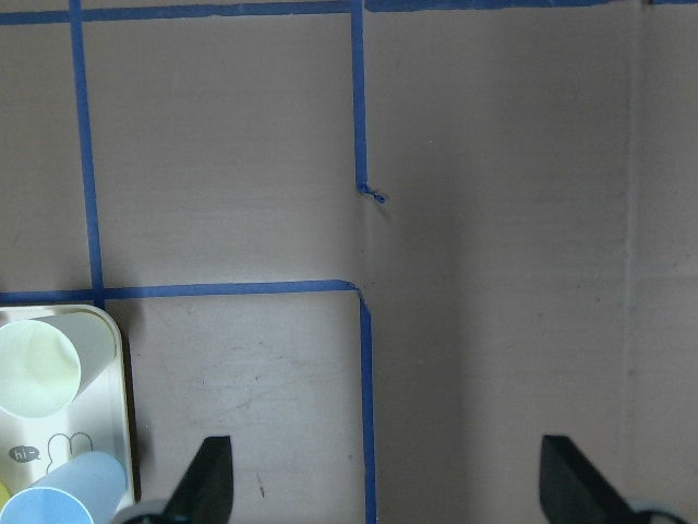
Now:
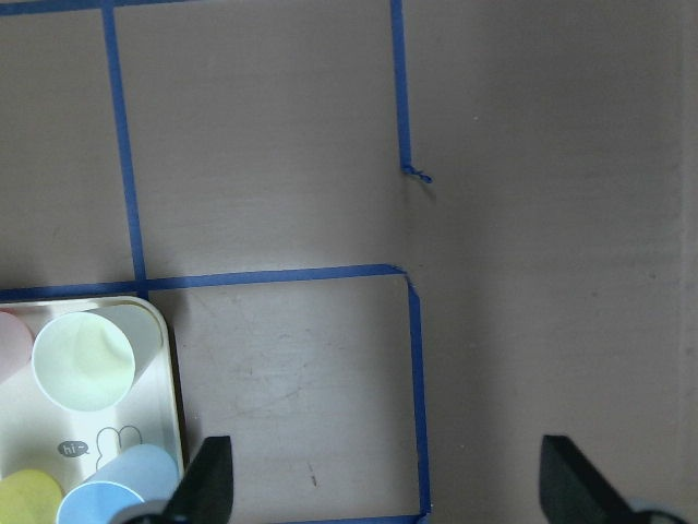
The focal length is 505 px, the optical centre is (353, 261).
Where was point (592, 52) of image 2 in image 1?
[542, 83]
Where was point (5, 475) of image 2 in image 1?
out of view
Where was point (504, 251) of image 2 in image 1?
[454, 271]
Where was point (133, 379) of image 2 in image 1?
[79, 387]
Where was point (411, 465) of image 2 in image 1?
[359, 479]
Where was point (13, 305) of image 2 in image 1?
out of view
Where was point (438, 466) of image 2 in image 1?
[386, 481]
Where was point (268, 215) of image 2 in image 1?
[225, 229]
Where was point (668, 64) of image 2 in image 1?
[614, 97]
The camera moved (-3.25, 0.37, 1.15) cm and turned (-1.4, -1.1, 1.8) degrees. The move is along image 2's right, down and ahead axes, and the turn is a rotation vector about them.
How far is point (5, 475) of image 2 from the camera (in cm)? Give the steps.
Match in image 1: out of view, so can't triangulate
Estimated depth: about 46.0 cm
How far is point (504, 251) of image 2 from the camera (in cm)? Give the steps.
Match in image 1: (454, 271)
Lens distortion: small
Corrected for the turn = (454, 271) rotated by (1.4, 1.1, -1.8) degrees = (464, 255)
Parallax in x = 464 - 504 = -40 px
Pixels from centre = 464 - 353 = 111 px
Depth = (focal length * move right - pixels from centre * move ahead) / parallax = (505 * (-3.25) - 111 * 1.15) / (-40) = (-1641.25 - 127.65) / (-40) = -1768.9 / (-40) = 44.2 cm
